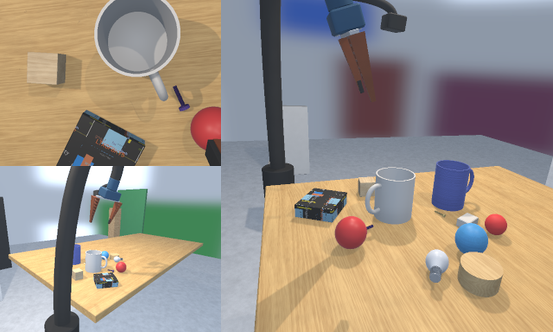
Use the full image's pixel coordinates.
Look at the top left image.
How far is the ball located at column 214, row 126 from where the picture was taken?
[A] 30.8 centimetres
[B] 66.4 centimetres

A

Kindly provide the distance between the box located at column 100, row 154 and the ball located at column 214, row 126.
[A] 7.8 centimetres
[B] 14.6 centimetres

B

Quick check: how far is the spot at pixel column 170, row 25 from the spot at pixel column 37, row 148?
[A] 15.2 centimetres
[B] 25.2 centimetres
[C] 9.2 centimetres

B

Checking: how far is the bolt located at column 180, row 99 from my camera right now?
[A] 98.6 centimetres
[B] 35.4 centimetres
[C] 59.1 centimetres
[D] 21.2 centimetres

B

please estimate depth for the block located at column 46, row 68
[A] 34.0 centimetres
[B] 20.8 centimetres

A

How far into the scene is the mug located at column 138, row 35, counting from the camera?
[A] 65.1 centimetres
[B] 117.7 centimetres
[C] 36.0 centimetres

C

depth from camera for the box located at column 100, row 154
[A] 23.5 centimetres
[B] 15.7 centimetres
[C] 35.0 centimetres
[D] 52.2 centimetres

C

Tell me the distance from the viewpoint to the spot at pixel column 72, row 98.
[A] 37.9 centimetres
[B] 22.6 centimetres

A

